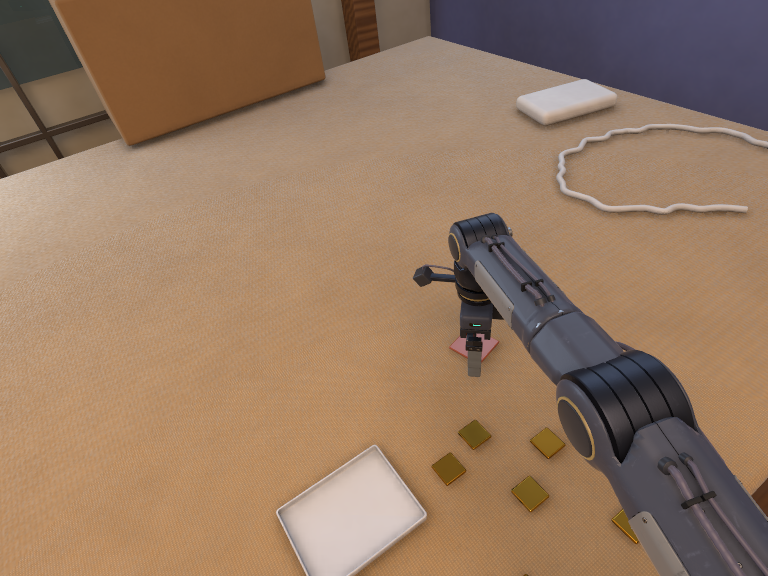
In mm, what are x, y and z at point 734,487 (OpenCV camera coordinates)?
(263, 150, 358)

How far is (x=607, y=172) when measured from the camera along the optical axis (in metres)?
1.297

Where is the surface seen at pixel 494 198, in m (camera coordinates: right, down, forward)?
(0.294, -0.238, 1.267)

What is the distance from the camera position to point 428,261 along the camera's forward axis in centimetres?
110.9

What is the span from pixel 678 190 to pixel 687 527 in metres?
1.086

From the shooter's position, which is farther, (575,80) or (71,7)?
(575,80)

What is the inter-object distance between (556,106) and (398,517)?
1343mm

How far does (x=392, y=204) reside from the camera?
130.2 cm

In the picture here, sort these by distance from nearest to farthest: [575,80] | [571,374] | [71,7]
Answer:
[571,374] < [71,7] < [575,80]

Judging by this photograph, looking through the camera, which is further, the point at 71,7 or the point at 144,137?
the point at 144,137

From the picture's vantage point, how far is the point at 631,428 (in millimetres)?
388

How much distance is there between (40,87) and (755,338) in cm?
281.2

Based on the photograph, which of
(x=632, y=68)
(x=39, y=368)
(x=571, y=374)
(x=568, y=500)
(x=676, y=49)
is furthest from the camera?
(x=632, y=68)

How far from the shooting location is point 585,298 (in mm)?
968

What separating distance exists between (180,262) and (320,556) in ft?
2.717

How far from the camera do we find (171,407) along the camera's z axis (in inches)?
34.90

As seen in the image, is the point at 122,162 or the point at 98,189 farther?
the point at 122,162

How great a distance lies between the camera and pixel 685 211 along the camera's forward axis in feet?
3.726

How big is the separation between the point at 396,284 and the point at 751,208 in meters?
0.854

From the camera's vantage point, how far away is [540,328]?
0.499 m

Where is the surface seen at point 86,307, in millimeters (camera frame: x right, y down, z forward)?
(-705, 46, 1129)

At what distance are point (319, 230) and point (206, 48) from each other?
0.994m

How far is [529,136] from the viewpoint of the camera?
149.7cm
